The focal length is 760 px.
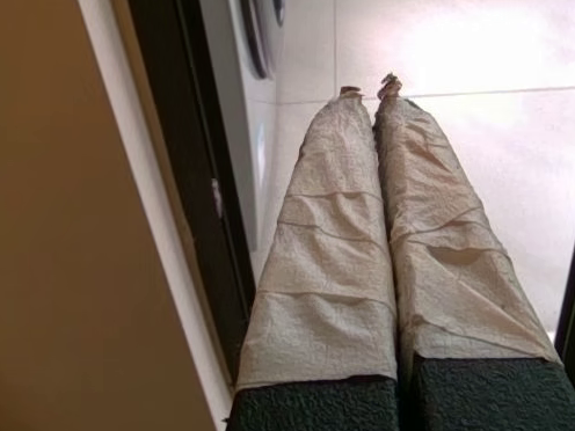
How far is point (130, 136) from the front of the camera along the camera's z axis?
58.7 centimetres

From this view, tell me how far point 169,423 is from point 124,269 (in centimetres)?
26.7

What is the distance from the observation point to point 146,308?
709 mm

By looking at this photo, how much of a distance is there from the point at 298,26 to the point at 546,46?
1.742 ft

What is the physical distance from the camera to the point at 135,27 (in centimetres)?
58.1

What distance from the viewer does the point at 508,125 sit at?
4.558ft

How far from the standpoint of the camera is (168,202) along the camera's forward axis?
71.7 centimetres

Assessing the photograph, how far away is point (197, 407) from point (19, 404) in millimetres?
185

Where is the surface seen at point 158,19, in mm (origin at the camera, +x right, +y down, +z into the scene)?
(-100, -152, 579)

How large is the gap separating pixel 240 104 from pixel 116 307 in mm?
362

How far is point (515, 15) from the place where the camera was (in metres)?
1.607

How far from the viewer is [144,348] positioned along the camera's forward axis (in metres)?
0.752

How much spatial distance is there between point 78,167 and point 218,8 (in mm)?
370

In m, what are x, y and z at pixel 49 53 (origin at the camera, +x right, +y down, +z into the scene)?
(-0.157, -0.107, 0.499)

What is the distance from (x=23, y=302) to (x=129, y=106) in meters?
0.221

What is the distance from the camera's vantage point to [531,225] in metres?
1.233

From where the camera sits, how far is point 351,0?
5.597ft

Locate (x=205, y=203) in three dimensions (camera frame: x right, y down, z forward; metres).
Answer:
(-0.078, -0.013, 0.736)
